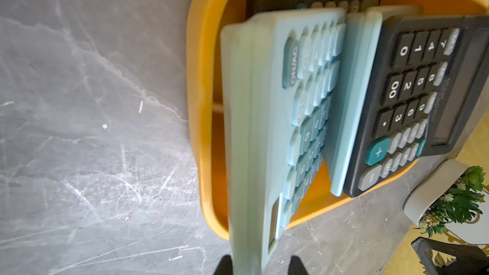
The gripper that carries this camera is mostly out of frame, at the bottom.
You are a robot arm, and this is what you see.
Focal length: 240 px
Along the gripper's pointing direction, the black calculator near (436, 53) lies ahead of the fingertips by 102 mm.
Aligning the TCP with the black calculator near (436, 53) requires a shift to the right.
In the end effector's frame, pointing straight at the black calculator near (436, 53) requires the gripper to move up.
